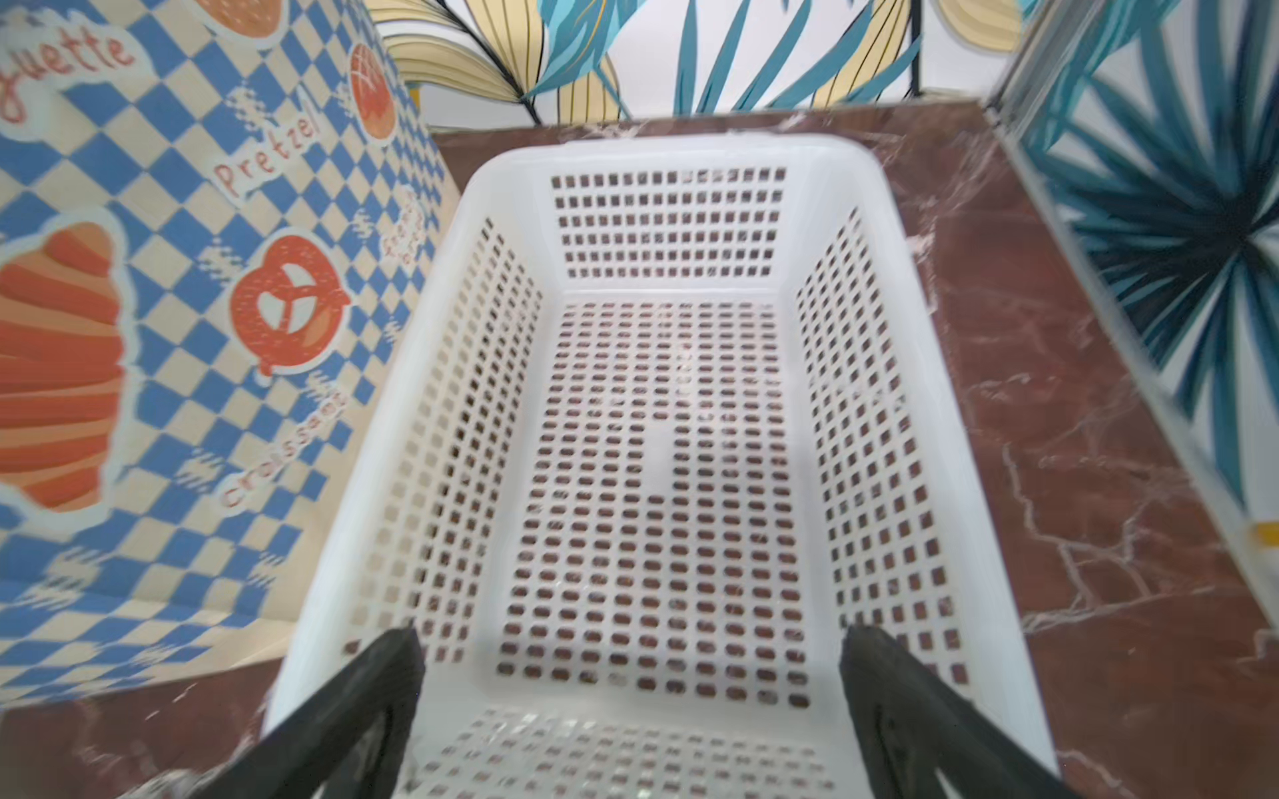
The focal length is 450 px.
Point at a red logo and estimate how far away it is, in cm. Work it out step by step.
Position in the image: (290, 301)
Endpoints: (237, 336), (337, 273)
Size in pixels = sqrt((337 - 237)^2 + (336 - 273)^2) = 118 px
True size: about 5.3 cm
Depth = focal length * true size / size in pixels = 450 * 5.3 / 118 = 20.2 cm
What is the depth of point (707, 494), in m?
0.285
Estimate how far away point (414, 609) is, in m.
0.221
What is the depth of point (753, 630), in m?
0.247
